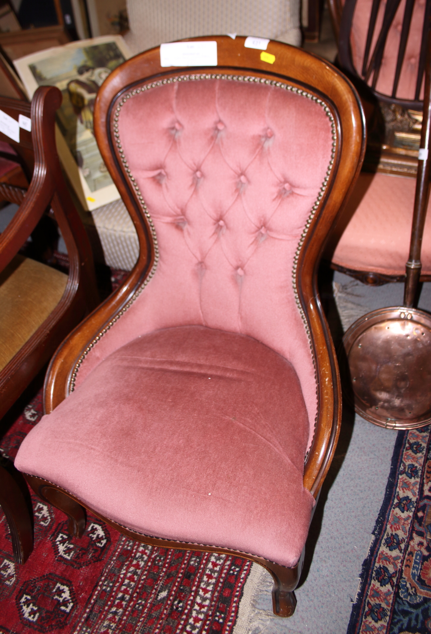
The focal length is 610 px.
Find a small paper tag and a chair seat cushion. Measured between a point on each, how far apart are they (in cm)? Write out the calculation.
Small paper tag: pixel (188, 54), depth ≈ 115.0 cm
Chair seat cushion: pixel (185, 442), depth ≈ 112.0 cm
Offset in the image plane ≈ 72.3 cm
Depth offset = 115.0 - 112.0 = 3.0 cm
Total distance = √(offset in the image plane² + depth offset²) = √(72.3² + 3.0²) = 72.4 cm
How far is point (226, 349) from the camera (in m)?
1.29
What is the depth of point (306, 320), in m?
1.21
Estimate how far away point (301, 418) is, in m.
1.17
